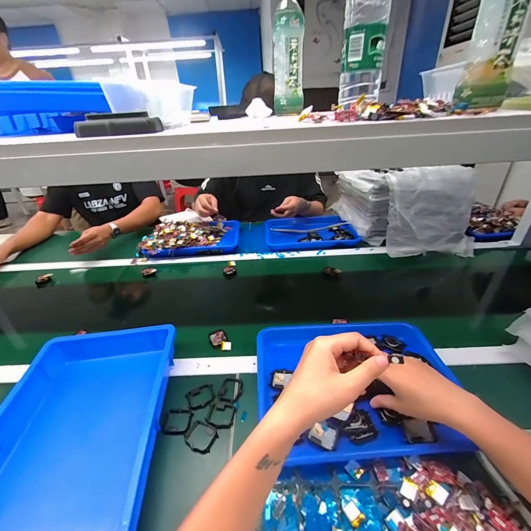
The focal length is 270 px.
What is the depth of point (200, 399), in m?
0.47
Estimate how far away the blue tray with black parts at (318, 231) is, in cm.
96.9
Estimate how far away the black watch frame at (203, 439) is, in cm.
42.0
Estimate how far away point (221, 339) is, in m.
0.57
